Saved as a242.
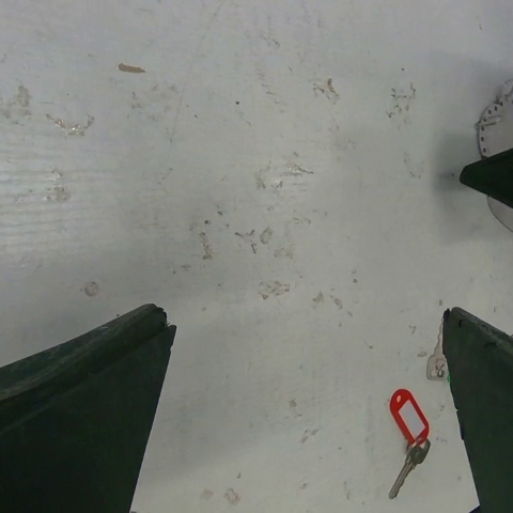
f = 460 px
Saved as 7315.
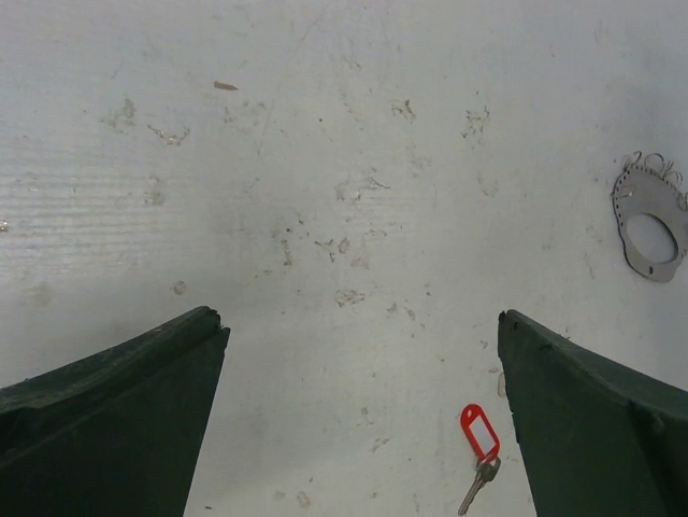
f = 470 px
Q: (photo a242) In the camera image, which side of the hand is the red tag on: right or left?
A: Right.
